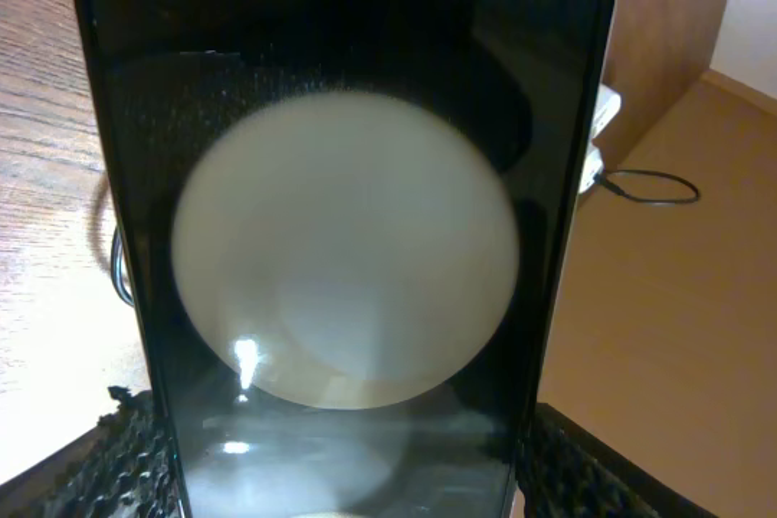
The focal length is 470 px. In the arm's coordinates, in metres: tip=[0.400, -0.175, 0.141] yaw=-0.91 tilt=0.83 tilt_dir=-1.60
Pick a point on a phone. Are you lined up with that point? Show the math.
Phone: at (310, 439)
Spot straight below the gripper: (348, 425)
Gap right in the picture: about -0.007 m
Gap up in the picture: about 0.002 m
Picture right, in the arm's axes = (cos(yaw), sin(yaw)) = (cos(-0.91), sin(-0.91)) = (0.614, -0.790)
Picture up, in the arm's axes = (-sin(yaw), cos(yaw)) = (0.790, 0.614)
Move = gap right * picture right + gap up * picture up = -0.007 * (0.614, -0.790) + 0.002 * (0.790, 0.614) = (-0.003, 0.007) m
Target = tip + move = (0.400, -0.175) + (-0.003, 0.007) = (0.397, -0.168) m
Length of the move = sqrt((-0.003)^2 + 0.007^2) = 0.008 m
Lined up (within 0.02 m)? 0.008 < 0.02, so yes
